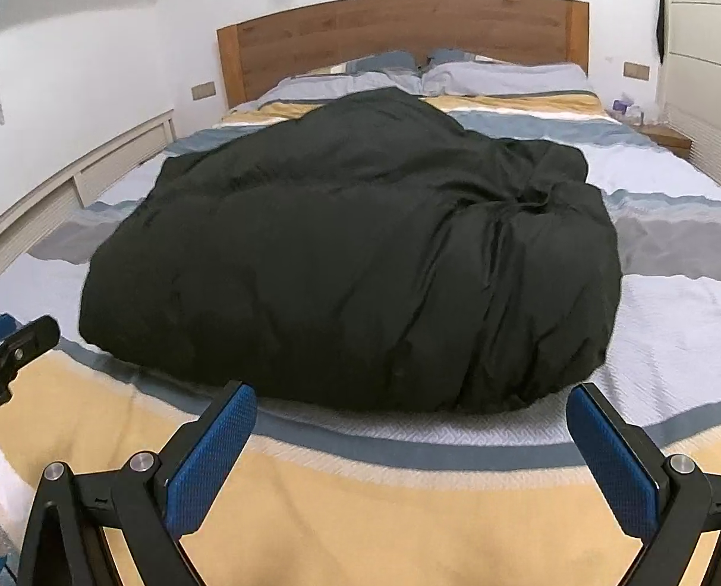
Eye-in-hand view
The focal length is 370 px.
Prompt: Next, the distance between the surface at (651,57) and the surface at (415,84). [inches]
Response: 52.1 inches.

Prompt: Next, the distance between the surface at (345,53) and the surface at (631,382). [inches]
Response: 69.2 inches.

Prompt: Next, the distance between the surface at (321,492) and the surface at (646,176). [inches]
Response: 30.1 inches.

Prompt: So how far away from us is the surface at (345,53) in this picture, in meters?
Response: 1.470 meters.

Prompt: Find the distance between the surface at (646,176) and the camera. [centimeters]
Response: 53.9 centimeters.

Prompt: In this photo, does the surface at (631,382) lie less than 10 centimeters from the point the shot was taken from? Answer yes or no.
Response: No.

